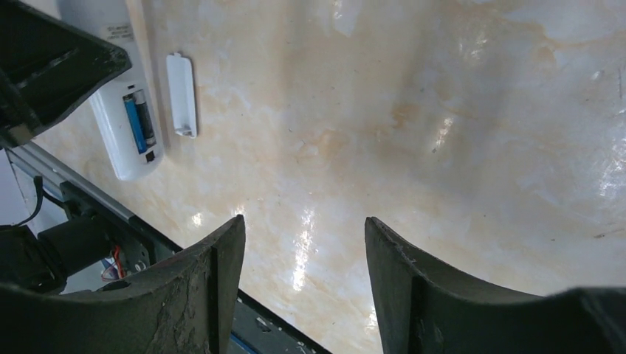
Operator: Which is closer to where the photo was taken from, the spot at (305, 140) or the spot at (529, 108)?
A) the spot at (529, 108) B) the spot at (305, 140)
Robot: A) the spot at (529, 108)
Operator: is the spot at (231, 294) behind the spot at (565, 282) depth-wise
A) Yes B) No
Robot: B) No
Operator: please estimate depth for the spot at (172, 114)
A) 0.15 m B) 0.26 m
Robot: B) 0.26 m
Operator: Roughly how far is the spot at (172, 114) from the spot at (491, 100) in the actual scene?
A) 0.23 m B) 0.11 m C) 0.50 m D) 0.05 m
Robot: A) 0.23 m
